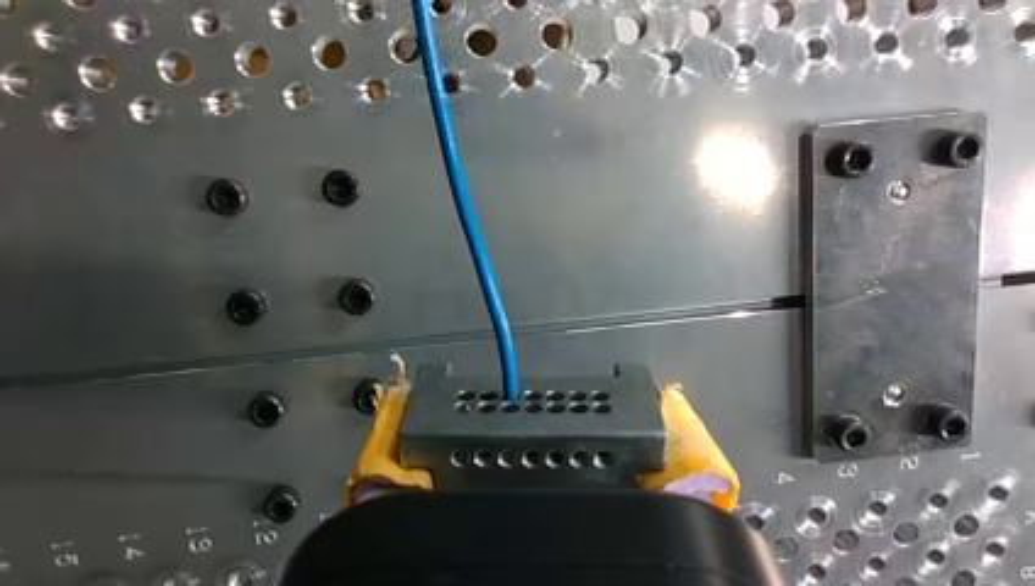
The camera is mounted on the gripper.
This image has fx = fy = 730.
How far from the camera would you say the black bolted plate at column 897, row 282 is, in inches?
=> 8.4 in
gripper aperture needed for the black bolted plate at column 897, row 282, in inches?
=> 2.0 in
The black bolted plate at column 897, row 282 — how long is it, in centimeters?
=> 9.9 cm
